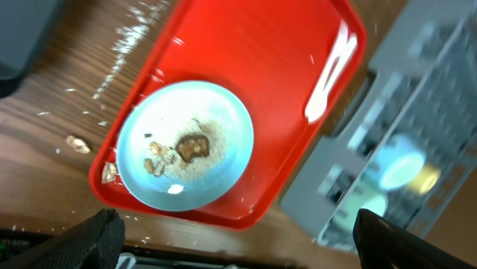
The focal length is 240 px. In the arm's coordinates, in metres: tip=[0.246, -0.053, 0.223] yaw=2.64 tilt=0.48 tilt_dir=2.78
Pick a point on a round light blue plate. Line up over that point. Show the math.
Round light blue plate: at (186, 98)
Spot straight below the gripper: (148, 96)
Error right in the picture ≈ 0.046 m
Error up in the picture ≈ -0.007 m
Picture right, in the arm's axes = (cos(yaw), sin(yaw)) = (cos(2.64), sin(2.64)) = (-0.877, 0.481)
Picture up, in the arm's axes = (-sin(yaw), cos(yaw)) = (-0.481, -0.877)
Move = error right × picture right + error up × picture up = 0.046 × (-0.877, 0.481) + (-0.007) × (-0.481, -0.877) = (-0.037, 0.028) m
New position = tip + move = (0.246, -0.053) + (-0.037, 0.028) = (0.209, -0.025) m
Distance to move = √((-0.037)² + 0.028²) = 0.046 m
Already lined up (within 0.02 m)? 0.046 ≥ 0.02, so no
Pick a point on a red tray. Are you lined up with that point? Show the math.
Red tray: at (237, 44)
Spot straight below the gripper: (148, 96)
Error right in the picture ≈ 0.120 m
Error up in the picture ≈ 0.056 m
Picture right, in the arm's axes = (cos(yaw), sin(yaw)) = (cos(2.64), sin(2.64)) = (-0.877, 0.481)
Picture up, in the arm's axes = (-sin(yaw), cos(yaw)) = (-0.481, -0.877)
Move = error right × picture right + error up × picture up = 0.120 × (-0.877, 0.481) + 0.056 × (-0.481, -0.877) = (-0.132, 0.009) m
New position = tip + move = (0.246, -0.053) + (-0.132, 0.009) = (0.114, -0.044) m
Distance to move = √((-0.132)² + 0.009²) = 0.132 m
Lined up (within 0.02 m)? 0.132 ≥ 0.02, so no
